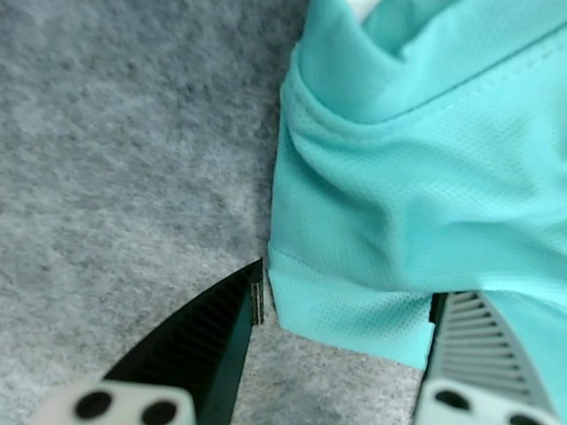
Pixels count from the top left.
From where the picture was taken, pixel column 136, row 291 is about 134 millimeters away.
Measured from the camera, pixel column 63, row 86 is 102 millimeters away.
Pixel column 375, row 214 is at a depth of 107 millimeters.
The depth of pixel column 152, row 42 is 97 millimeters.
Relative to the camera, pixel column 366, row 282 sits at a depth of 117 millimeters.
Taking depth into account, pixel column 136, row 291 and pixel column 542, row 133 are 127 millimeters apart.
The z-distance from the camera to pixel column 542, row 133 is 99 millimeters.
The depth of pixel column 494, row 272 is 113 millimeters.
